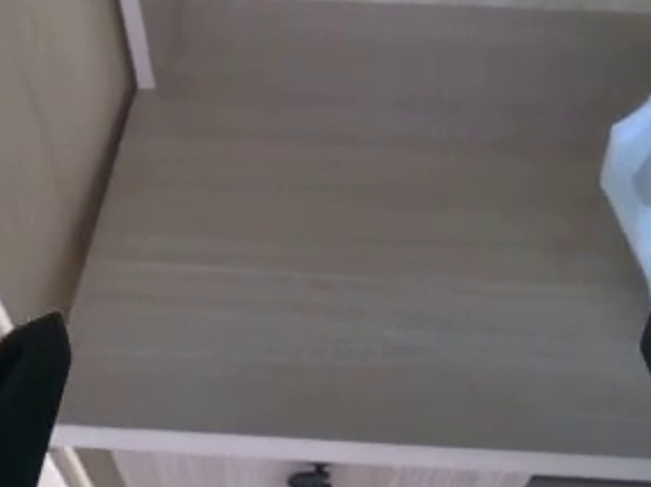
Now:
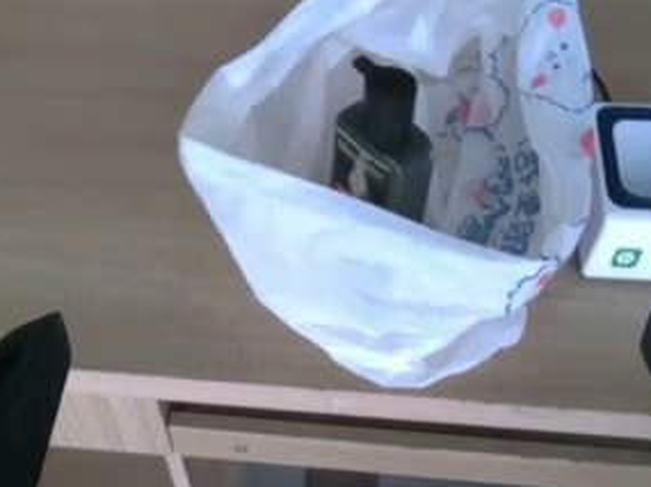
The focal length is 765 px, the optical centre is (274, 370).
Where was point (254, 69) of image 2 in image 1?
[645, 124]
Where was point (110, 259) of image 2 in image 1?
[484, 326]
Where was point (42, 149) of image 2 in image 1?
[365, 204]
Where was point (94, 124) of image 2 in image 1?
[410, 176]
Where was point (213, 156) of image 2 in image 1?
out of view
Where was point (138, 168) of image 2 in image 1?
[473, 223]
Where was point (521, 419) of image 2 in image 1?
out of view
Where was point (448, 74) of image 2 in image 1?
out of view
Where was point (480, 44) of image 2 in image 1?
out of view
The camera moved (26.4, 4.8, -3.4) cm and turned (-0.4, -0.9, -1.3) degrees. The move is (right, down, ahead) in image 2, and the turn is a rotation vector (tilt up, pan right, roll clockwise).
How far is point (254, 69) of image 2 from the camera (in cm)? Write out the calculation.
In image 1: (645, 124)
Lens distortion: small
Without the rotation = (645, 124) rotated by (0.4, 0.9, 1.3) degrees = (666, 125)
Disparity in x = 666 − 254 = 412 px
Pixels from centre = 666 − 274 = 392 px
Depth = (focal length × move right − pixels from centre × move ahead) / disparity = (765 × 26.4 − 392 × (-3.4)) / 412 = (20196 − (-1332.8)) / 412 = 21528.8 / 412 = 52.3 cm
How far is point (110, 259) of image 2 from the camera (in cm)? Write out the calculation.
In image 1: (484, 326)
Lens distortion: small
Without the rotation = (484, 326) rotated by (0.4, 0.9, 1.3) degrees = (498, 325)
Disparity in x = 498 − 110 = 388 px
Pixels from centre = 498 − 274 = 224 px
Depth = (focal length × move right − pixels from centre × move ahead) / disparity = (765 × 26.4 − 224 × (-3.4)) / 388 = (20196 − (-761.6)) / 388 = 20957.6 / 388 = 54.0 cm
